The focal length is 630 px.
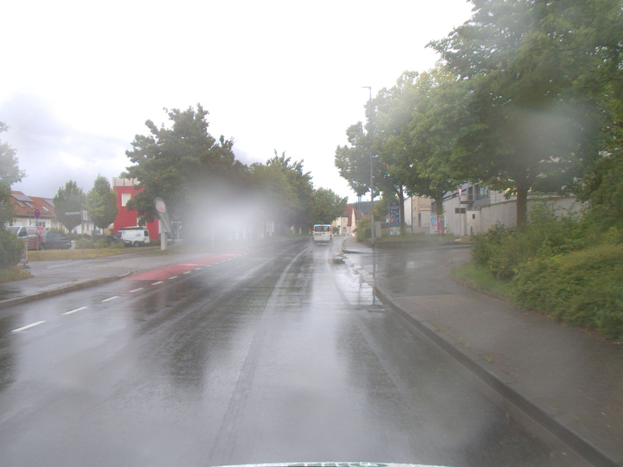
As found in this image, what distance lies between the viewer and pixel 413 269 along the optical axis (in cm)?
2202

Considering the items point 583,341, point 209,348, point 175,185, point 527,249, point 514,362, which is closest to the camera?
point 514,362

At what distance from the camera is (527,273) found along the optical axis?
1127cm

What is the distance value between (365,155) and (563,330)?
34.6m

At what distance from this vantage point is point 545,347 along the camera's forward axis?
7.43 meters

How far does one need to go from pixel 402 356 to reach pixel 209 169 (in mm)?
36471

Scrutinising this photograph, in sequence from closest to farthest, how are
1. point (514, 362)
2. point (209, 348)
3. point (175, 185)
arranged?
1. point (514, 362)
2. point (209, 348)
3. point (175, 185)

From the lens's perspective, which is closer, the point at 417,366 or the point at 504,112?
the point at 417,366

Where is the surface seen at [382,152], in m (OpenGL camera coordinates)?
(4.45, 4.80, -39.25)

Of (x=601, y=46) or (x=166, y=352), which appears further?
(x=166, y=352)

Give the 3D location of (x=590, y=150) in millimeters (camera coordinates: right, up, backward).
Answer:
(7833, 2227, -17692)

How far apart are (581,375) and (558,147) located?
1118 cm

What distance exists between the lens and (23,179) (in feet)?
92.2

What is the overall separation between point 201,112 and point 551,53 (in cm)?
3797

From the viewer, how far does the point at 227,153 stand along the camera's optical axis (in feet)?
155

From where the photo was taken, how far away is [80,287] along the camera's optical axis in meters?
16.2

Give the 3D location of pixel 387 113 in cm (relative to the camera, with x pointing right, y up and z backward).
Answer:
(517, 780, -4303)

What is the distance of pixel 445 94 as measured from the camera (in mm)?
15377

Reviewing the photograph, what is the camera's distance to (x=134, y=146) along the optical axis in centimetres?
4366

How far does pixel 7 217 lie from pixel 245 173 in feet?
103

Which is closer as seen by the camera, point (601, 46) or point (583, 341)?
point (601, 46)

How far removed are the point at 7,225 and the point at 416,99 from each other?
2697cm

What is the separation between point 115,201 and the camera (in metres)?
68.5
